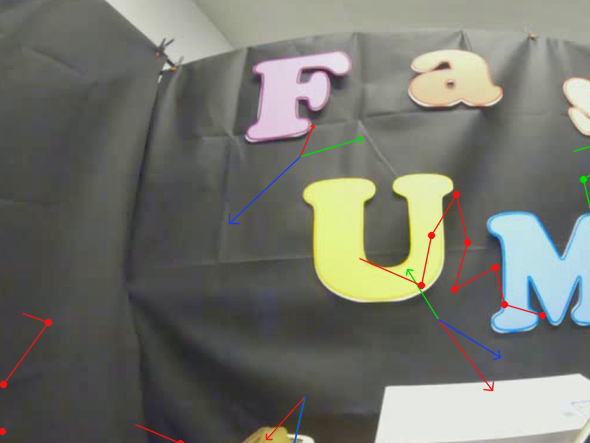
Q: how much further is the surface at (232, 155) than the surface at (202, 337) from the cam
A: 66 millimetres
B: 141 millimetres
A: B
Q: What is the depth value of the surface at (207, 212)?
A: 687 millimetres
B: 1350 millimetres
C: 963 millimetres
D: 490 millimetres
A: C
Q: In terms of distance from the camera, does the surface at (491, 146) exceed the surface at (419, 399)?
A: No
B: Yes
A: B
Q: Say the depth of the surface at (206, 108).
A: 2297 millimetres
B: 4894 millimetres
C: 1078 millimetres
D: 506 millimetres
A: C
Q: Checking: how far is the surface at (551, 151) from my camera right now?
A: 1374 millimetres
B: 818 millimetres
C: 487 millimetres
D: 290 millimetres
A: B
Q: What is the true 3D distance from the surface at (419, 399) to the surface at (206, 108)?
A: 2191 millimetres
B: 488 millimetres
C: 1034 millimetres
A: C
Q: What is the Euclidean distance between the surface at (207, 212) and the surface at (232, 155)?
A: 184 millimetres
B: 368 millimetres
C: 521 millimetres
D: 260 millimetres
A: A
